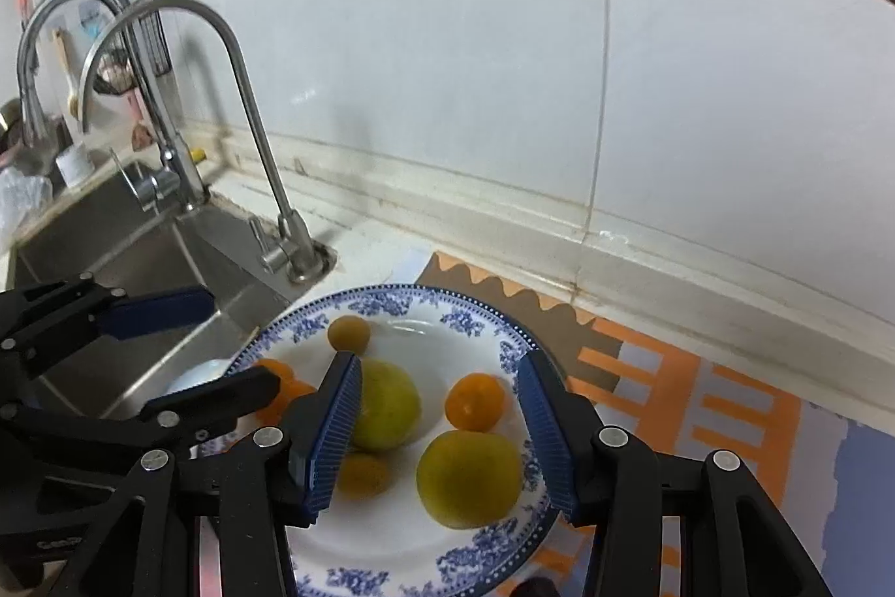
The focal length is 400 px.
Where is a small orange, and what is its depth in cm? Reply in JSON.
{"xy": [474, 402], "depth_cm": 19.7}
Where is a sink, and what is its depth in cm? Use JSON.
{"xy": [127, 232], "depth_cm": 46.3}
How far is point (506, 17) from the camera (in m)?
0.209
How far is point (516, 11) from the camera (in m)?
0.204
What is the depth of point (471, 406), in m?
0.196
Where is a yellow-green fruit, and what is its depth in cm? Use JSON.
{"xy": [469, 478], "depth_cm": 14.8}
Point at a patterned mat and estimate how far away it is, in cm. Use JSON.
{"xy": [726, 429], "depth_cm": 17.8}
